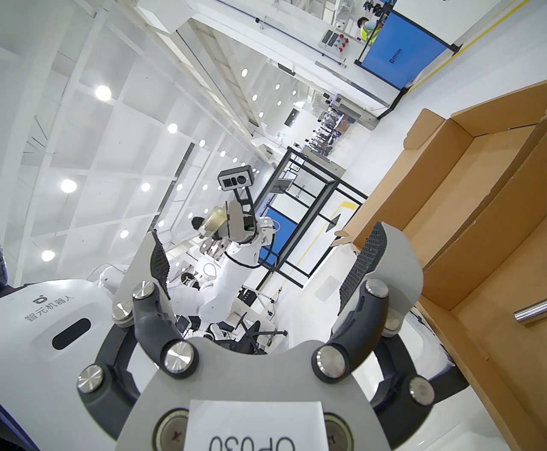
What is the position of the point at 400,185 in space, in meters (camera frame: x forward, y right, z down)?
(0.427, 0.263, -0.052)

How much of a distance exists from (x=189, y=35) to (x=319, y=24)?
6.694ft

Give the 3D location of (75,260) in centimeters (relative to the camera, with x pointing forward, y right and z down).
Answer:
(333.1, -347.6, 89.0)

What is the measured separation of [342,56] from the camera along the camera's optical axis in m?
2.631

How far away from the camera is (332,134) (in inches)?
175.13

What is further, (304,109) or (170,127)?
(304,109)

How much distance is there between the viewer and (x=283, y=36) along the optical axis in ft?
8.356

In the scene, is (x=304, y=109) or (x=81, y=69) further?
(x=304, y=109)

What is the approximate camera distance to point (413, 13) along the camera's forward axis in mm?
2074

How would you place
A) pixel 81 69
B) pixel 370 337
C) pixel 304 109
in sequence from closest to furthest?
pixel 370 337, pixel 81 69, pixel 304 109

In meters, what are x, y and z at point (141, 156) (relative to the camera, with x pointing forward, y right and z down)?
(3.493, -2.315, -0.926)

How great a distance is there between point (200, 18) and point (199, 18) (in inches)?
0.71

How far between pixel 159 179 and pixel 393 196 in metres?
4.488

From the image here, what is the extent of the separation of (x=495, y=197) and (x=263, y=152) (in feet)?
17.988

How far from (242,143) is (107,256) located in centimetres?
395.0

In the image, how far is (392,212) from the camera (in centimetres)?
43.8

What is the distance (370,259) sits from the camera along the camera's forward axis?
8.9 centimetres

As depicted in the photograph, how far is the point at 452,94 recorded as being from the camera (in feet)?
6.038

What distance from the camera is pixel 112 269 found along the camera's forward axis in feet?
1.786

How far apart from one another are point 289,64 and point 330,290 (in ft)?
10.891

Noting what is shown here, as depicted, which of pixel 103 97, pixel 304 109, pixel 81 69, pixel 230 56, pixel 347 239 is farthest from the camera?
pixel 304 109

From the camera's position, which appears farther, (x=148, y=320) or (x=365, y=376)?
(x=365, y=376)

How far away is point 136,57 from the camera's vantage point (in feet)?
8.598
